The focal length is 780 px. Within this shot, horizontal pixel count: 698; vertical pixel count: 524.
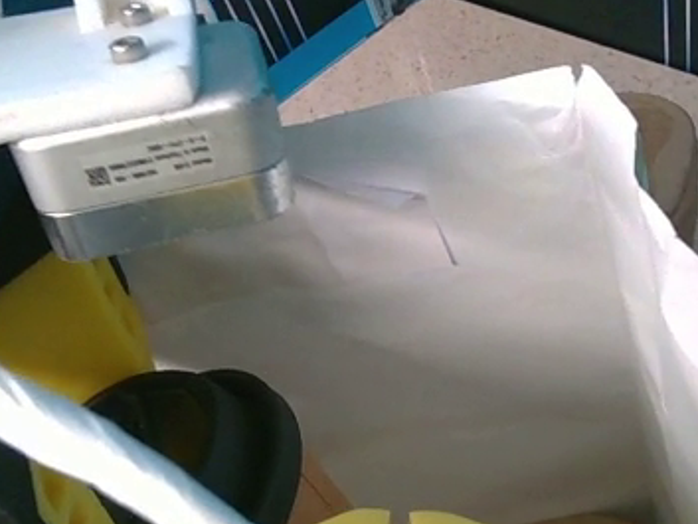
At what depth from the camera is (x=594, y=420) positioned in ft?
0.84

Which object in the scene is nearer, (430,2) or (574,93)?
(574,93)

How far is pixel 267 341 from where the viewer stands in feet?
0.78

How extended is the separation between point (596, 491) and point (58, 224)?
0.23 metres

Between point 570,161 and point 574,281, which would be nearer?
point 570,161

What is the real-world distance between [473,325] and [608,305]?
1.54 inches

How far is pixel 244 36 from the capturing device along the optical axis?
0.14 metres

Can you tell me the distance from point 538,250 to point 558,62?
44.9 centimetres

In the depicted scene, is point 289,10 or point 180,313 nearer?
point 180,313

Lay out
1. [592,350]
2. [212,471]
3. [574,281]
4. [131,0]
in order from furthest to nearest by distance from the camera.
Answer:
[592,350]
[574,281]
[212,471]
[131,0]

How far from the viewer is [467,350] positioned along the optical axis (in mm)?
237

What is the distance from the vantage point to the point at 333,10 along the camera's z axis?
2.558 ft

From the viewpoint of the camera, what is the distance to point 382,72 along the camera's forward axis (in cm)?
68.0

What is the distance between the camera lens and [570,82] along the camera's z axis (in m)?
0.16

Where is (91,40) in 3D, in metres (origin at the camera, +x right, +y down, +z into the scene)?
(-0.045, -0.039, 0.136)

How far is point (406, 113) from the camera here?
0.18 metres

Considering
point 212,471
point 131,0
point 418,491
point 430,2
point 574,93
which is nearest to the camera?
point 131,0

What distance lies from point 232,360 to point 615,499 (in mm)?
161

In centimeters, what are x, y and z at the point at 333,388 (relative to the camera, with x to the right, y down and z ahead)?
(-0.5, 4.1, 25.1)

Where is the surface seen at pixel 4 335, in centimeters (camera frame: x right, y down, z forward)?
(-8.3, 1.8, 19.1)

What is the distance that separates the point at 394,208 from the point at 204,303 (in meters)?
0.07

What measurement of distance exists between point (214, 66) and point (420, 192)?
0.08 m

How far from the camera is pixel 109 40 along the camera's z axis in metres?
0.14
